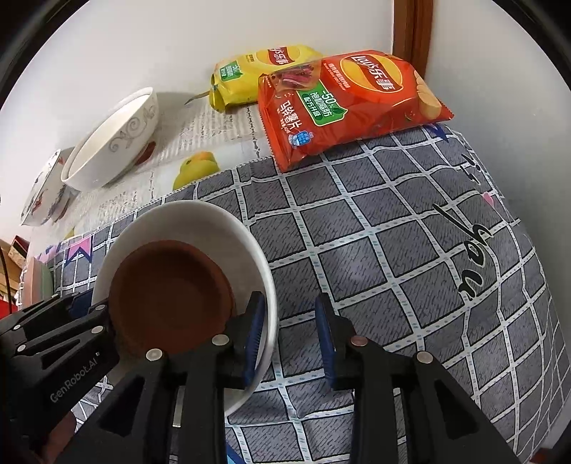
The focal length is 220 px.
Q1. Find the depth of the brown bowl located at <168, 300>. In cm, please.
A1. roughly 10.8cm

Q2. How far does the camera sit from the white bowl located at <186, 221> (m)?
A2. roughly 0.120m

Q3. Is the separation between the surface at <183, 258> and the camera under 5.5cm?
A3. no

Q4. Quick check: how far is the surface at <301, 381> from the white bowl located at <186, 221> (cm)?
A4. roughly 11.5cm

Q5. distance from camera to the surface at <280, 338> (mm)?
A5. roughly 130mm

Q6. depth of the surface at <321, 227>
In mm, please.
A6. roughly 157mm

